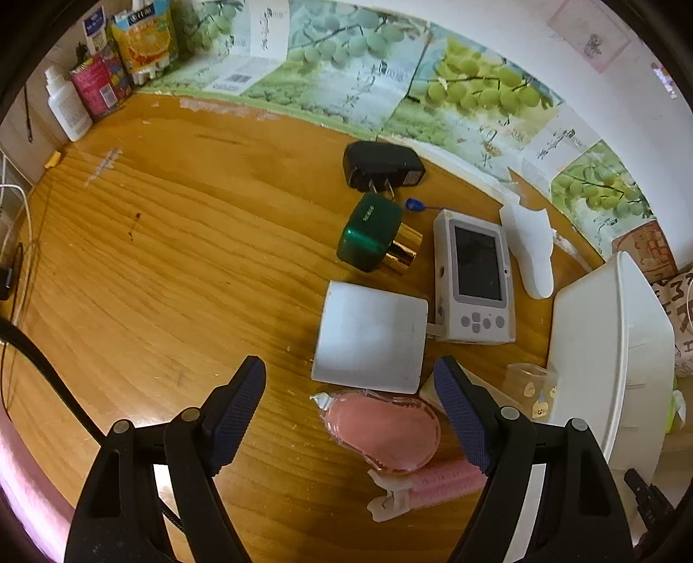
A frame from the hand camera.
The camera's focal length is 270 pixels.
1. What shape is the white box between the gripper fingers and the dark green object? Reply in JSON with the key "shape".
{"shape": "square"}
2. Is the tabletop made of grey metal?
No, it's brown wood.
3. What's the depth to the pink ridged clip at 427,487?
12 cm
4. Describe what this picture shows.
A two-fingered black gripper is over a wooden table holding a few small items, including a black plug adapter, a handheld device with a screen and some pink objects, with leafy green pictures along the wall behind.
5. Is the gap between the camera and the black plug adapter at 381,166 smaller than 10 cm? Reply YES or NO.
NO
